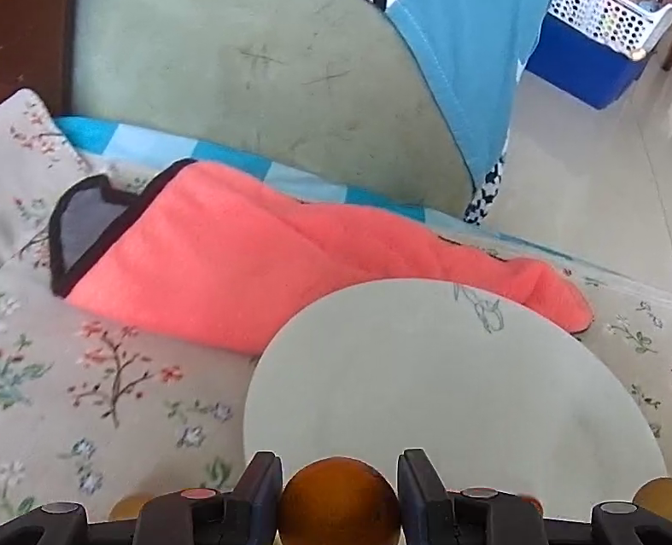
Can you see whether point (522,208) or point (466,252) is farther from the camera? Answer in a sentence.

Between point (522,208) and point (466,252), the greater distance from the camera belongs to point (522,208).

Is point (439,14) set back farther from the camera than point (260,392)? True or false?

true

Straight-line distance, point (439,14) to point (350,322)? Answer in a sentence.

The actual distance between point (439,14) and point (350,322) is close to 20.0 cm.

Could you estimate how far point (350,322) is from the camera? Answer in a sentence.

In this image, the depth of point (350,322) is roughly 30.6 cm.

please estimate depth for point (441,64)
Answer in a sentence.

The distance between the camera and point (441,64) comes out to 38.3 cm.

Depth reading at point (250,48)? Answer in a sentence.

From the viewpoint of this photo, point (250,48) is 41.0 cm away.

